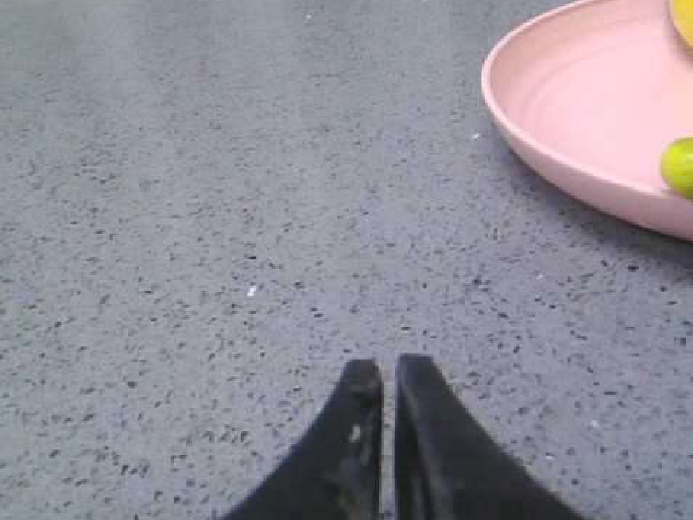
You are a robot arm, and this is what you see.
- the plate at (573, 93) distance from lens: 12in.
- lens-to-spot at (416, 362) distance: 4in.
- distant one of the spot at (259, 177), the spot at (13, 76): The spot at (13, 76).
- depth of the spot at (96, 211): 11in.
- the spot at (349, 439) depth value: 3in.
- farther item, the spot at (593, 114) vs the spot at (211, 47): The spot at (211, 47).
